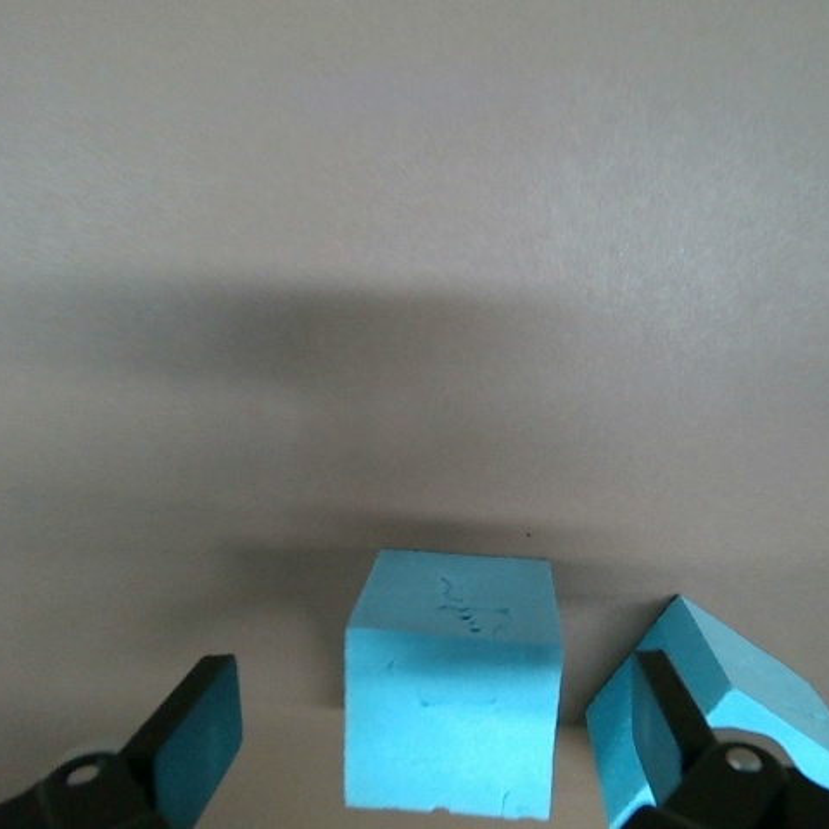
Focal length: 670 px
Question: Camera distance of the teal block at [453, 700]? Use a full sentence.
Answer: From the viewpoint of this photo, the teal block at [453, 700] is 7.5 inches away.

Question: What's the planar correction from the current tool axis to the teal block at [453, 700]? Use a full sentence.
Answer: To face the teal block at [453, 700] head-on, the hand should translate 0.1 inches right and 1.0 inches down.

